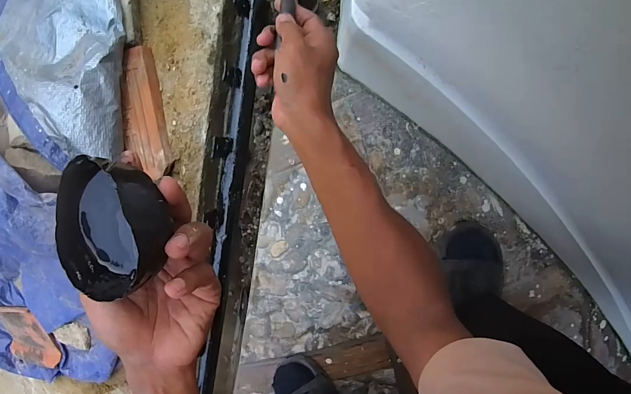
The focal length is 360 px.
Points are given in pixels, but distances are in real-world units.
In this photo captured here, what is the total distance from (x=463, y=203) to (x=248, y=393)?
1.803 ft

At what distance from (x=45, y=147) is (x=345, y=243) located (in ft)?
1.72

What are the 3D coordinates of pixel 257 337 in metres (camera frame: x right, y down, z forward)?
(-0.101, 0.267, 0.643)

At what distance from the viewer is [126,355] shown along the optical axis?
0.703ft

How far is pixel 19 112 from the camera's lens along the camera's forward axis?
18.68 inches

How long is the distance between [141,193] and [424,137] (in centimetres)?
48.1

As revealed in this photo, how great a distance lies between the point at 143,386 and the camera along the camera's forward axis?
22.6cm

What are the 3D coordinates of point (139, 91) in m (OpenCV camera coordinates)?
(-0.317, -0.199, 0.589)

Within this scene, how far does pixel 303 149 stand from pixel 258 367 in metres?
0.51

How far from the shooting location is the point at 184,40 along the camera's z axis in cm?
60.8

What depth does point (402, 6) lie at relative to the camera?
0.842ft

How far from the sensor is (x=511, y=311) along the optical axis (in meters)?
0.41

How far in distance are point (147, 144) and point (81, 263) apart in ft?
1.44

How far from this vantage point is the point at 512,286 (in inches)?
21.87

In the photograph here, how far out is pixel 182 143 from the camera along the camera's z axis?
0.62 m

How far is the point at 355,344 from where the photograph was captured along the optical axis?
613 millimetres

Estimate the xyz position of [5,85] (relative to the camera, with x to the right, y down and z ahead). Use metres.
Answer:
(-0.585, -0.226, 0.483)
